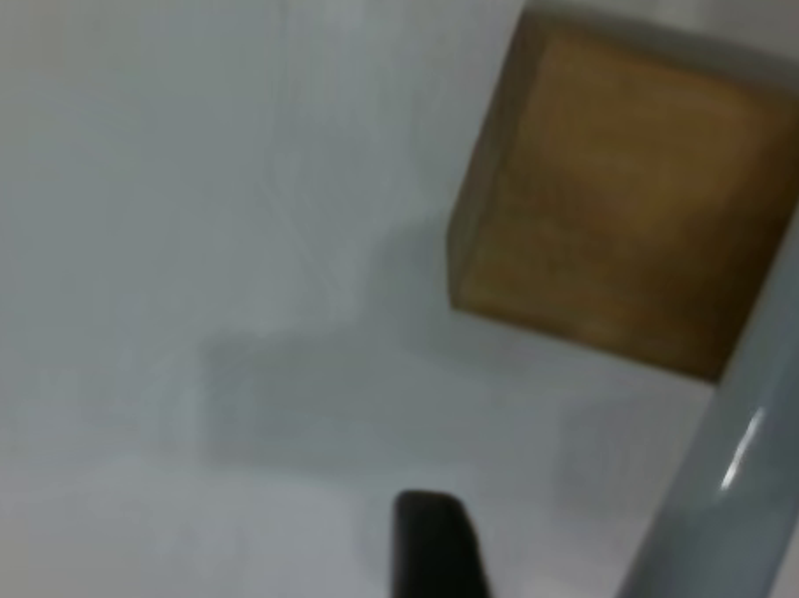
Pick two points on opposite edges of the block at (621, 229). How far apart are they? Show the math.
Real size ≈ 3.5 cm
Edges: (586, 343), (676, 56)
Size in pixels = √((676 - 586)² + (343 - 56)²) = 301 px
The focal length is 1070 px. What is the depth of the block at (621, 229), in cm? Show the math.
Distance = focal length × real size / size in pixels = 1070 × 3.5 / 301 = 12.4 cm
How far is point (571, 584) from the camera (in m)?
0.169
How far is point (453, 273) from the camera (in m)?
0.136
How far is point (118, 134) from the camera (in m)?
0.158
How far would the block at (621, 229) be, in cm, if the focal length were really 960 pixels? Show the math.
Distance = focal length × real size / size in pixels = 960 × 3.5 / 301 = 11.2 cm
